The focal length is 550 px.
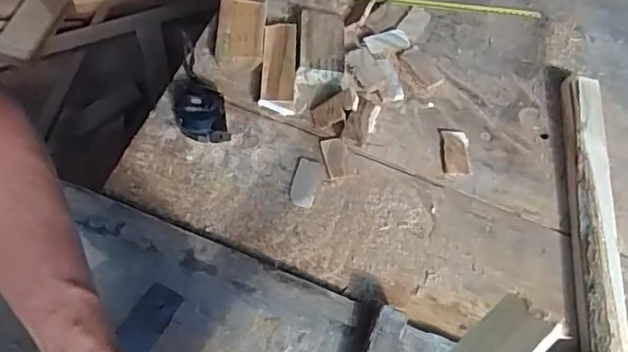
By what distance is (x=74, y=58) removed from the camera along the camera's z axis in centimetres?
134.3

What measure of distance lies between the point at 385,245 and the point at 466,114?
0.738 feet

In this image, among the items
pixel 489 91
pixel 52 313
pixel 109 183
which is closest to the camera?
pixel 52 313

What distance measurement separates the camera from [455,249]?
0.64 metres

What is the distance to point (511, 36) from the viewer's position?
0.81 metres

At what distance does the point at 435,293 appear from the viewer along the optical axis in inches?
24.24

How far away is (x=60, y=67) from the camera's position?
1.36 m

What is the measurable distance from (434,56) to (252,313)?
43.6 cm

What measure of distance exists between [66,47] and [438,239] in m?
1.09

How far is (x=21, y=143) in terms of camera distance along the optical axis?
1.209 feet

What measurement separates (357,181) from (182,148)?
0.21 meters

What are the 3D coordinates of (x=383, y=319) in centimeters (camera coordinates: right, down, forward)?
(7.0, 14.6, 55.5)

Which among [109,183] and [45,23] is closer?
[109,183]

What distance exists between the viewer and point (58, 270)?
351mm

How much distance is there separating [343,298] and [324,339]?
0.160 feet

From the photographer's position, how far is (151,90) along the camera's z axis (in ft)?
4.64

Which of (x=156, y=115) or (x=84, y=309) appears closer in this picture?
(x=84, y=309)

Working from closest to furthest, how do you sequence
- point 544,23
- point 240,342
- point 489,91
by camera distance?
point 240,342 < point 489,91 < point 544,23

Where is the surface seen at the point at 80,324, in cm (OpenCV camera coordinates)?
(-14.5, 9.2, 33.9)

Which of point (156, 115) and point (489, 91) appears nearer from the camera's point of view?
point (156, 115)

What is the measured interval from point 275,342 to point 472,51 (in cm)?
49.2

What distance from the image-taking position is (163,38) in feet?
4.55

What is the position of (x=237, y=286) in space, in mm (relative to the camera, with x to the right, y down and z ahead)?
(-81, 117, 576)
